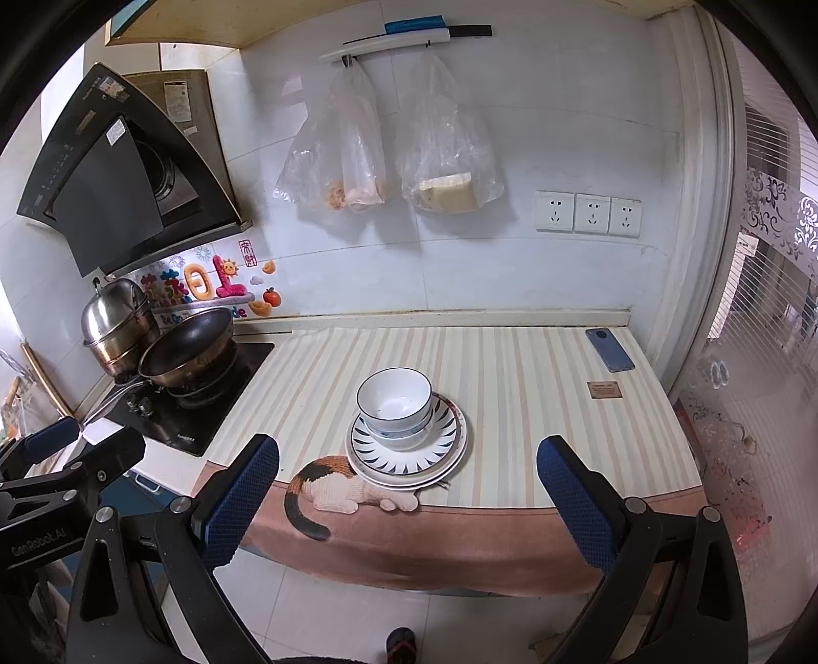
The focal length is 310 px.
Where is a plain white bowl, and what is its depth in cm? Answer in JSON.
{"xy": [396, 397], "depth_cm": 51.2}
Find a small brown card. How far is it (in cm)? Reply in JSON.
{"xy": [600, 388], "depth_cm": 54.7}
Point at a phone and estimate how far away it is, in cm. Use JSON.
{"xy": [600, 337], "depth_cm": 65.6}
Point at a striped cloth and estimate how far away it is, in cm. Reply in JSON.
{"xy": [518, 383], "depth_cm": 60.5}
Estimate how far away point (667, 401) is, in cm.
47.1
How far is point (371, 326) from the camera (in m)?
0.83
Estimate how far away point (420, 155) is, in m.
0.50
